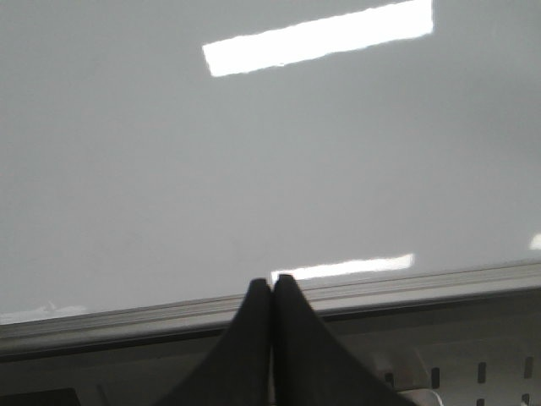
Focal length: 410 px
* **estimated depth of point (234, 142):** 31.5 centimeters
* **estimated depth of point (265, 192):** 30.8 centimeters
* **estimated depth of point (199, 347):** 31.5 centimeters
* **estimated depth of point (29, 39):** 34.4 centimeters
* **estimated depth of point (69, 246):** 31.4 centimeters
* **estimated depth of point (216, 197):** 31.0 centimeters
